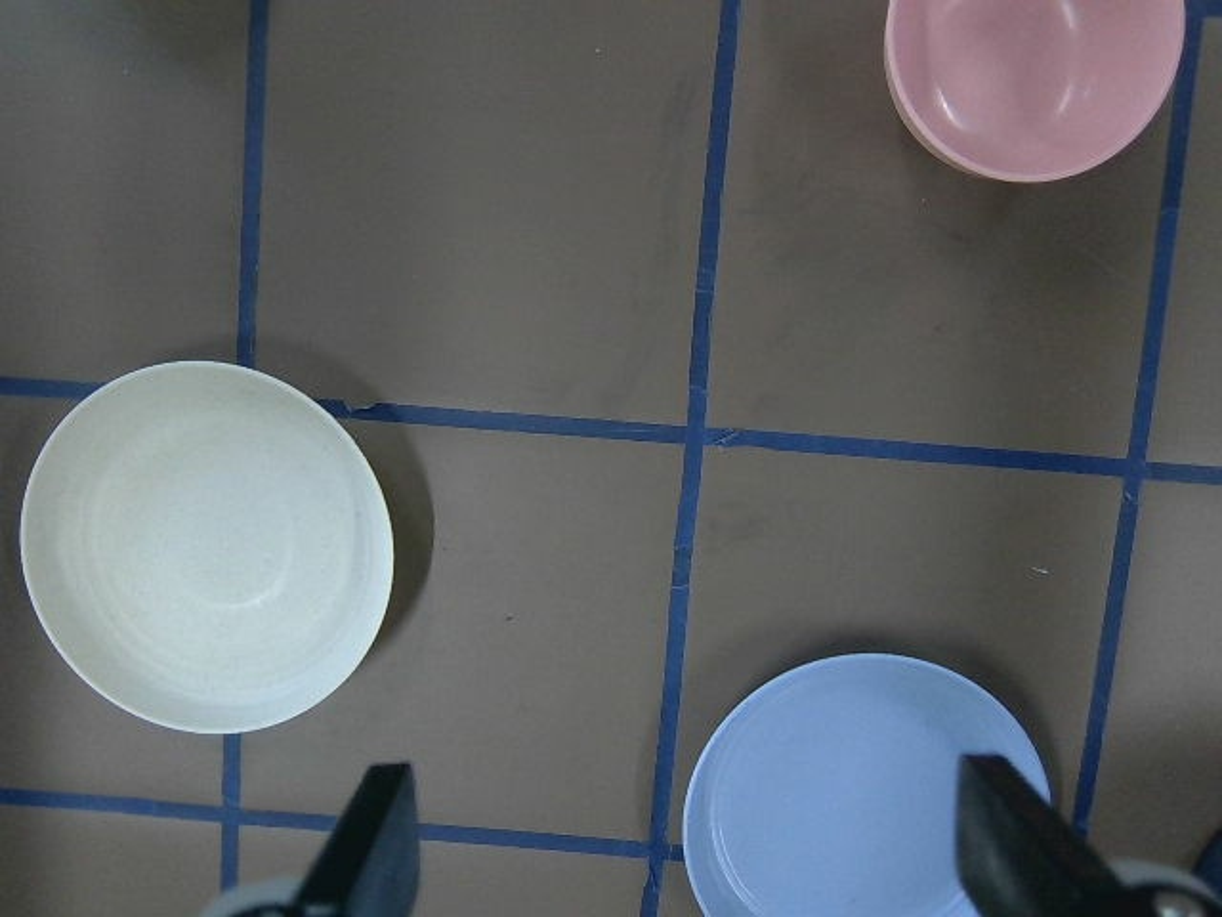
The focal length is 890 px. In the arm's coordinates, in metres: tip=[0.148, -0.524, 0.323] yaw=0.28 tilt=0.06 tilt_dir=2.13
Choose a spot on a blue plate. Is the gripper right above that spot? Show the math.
Blue plate: at (871, 788)
Going straight down, the gripper lands at: (649, 533)
Error right in the picture ≈ 0.122 m
Error up in the picture ≈ -0.146 m
Picture right, in the arm's axes = (cos(yaw), sin(yaw)) = (cos(0.28), sin(0.28)) = (0.961, 0.276)
Picture up, in the arm's axes = (-sin(yaw), cos(yaw)) = (-0.276, 0.961)
Move = error right × picture right + error up × picture up = 0.122 × (0.961, 0.276) + (-0.146) × (-0.276, 0.961) = (0.158, -0.107) m
Goal = tip + move = (0.148, -0.524) + (0.158, -0.107) = (0.306, -0.631) m
Distance to move = √(0.158² + (-0.107)²) = 0.191 m
Lined up (within 0.02 m)? 0.191 ≥ 0.02, so no
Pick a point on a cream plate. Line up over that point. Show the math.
Cream plate: at (209, 545)
Going straight down, the gripper lands at: (649, 533)
Error right in the picture ≈ -0.244 m
Error up in the picture ≈ -0.002 m
Picture right, in the arm's axes = (cos(yaw), sin(yaw)) = (cos(0.28), sin(0.28)) = (0.961, 0.276)
Picture up, in the arm's axes = (-sin(yaw), cos(yaw)) = (-0.276, 0.961)
Move = error right × picture right + error up × picture up = -0.244 × (0.961, 0.276) + (-0.002) × (-0.276, 0.961) = (-0.234, -0.069) m
Goal = tip + move = (0.148, -0.524) + (-0.234, -0.069) = (-0.086, -0.593) m
Distance to move = √((-0.234)² + (-0.069)²) = 0.244 m
Lined up before moving (within 0.02 m)? 0.244 ≥ 0.02, so no
